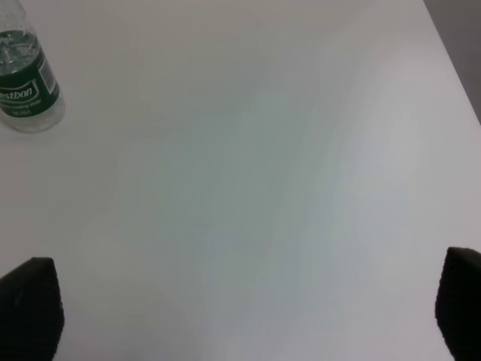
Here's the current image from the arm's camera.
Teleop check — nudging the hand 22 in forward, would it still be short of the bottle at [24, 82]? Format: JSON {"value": false}
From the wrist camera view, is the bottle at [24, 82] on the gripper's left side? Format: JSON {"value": true}
